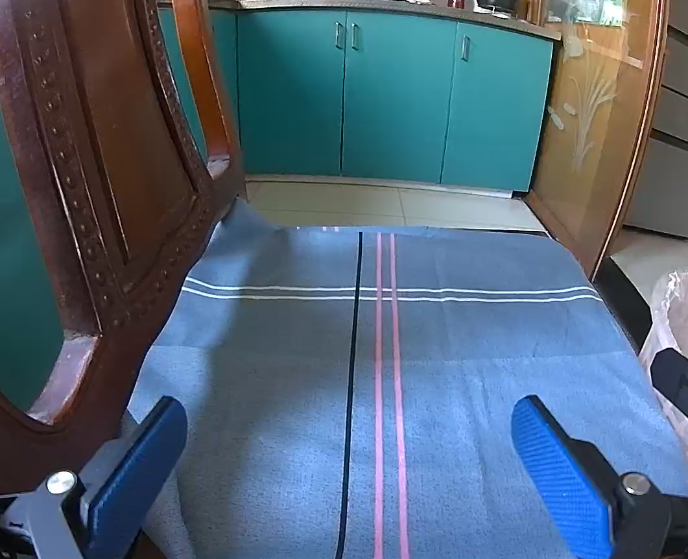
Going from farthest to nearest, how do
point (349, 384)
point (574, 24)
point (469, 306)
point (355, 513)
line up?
point (574, 24) → point (469, 306) → point (349, 384) → point (355, 513)

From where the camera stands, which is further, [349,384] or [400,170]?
[400,170]

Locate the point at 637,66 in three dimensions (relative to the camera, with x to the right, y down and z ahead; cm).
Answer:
(85.1, -62.9, 80.0)

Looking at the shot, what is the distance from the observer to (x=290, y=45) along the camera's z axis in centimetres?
131.5

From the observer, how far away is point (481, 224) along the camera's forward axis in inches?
57.07

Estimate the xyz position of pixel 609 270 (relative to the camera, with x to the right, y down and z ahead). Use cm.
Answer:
(96.0, -3.7, 121.4)

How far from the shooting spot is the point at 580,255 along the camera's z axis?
4.016ft

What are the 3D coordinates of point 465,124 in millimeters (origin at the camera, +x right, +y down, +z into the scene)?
(488, -627, 1476)

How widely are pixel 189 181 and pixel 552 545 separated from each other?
0.372m

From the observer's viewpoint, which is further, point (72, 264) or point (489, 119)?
point (489, 119)

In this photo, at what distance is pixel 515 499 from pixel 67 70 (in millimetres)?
355

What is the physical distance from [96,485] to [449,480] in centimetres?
20.8

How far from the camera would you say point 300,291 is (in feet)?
1.229

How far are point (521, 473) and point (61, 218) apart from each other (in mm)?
303

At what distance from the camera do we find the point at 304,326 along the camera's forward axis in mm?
334

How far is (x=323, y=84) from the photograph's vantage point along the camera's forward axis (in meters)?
1.407

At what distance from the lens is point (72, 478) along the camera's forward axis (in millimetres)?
62

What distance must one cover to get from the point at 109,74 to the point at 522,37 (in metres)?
1.576

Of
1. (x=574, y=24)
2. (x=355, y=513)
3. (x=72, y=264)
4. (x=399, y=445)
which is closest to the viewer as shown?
(x=72, y=264)

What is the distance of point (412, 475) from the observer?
0.221 meters

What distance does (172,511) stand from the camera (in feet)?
0.554

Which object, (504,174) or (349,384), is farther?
(504,174)

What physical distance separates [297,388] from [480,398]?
134 mm
